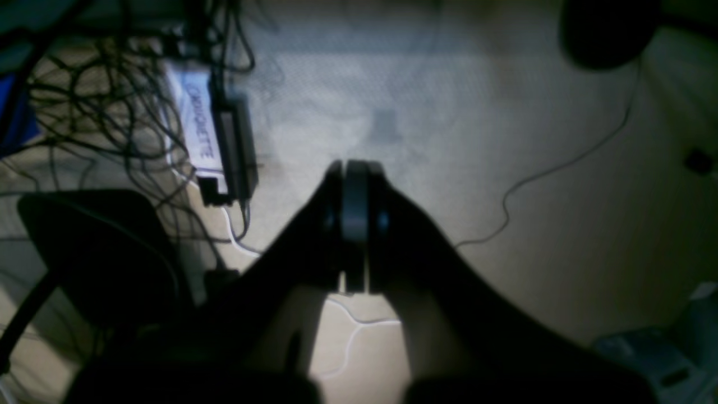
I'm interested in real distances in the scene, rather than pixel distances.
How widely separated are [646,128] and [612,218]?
0.106 meters

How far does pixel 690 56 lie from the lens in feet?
0.883

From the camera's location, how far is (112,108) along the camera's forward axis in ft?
0.866

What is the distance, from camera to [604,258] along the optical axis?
0.382 meters

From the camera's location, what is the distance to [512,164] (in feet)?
1.021

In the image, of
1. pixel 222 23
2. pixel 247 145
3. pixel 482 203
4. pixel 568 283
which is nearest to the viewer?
pixel 222 23

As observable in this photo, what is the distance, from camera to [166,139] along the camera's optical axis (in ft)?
0.921

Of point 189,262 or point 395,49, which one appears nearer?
point 395,49

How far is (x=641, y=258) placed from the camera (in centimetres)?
38.6

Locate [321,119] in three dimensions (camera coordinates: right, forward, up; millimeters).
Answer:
(-34, 281, 76)

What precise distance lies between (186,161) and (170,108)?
0.050m

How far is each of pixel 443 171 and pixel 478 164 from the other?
3.5 cm

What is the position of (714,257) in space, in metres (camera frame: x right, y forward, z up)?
(0.464, 0.392, -0.072)

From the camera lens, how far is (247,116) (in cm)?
27.5

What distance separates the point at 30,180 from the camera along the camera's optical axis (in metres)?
0.290

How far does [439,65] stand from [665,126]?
0.242 m

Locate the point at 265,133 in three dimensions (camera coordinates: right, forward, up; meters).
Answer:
(-0.086, 0.284, 0.064)

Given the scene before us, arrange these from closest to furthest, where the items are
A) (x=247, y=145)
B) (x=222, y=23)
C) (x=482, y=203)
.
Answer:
(x=222, y=23)
(x=247, y=145)
(x=482, y=203)

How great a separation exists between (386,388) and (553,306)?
26.3cm

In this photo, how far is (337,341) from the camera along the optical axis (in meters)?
0.392

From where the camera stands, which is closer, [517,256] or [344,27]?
[344,27]

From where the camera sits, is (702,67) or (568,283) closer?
(702,67)

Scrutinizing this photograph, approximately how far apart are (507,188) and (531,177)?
26 mm
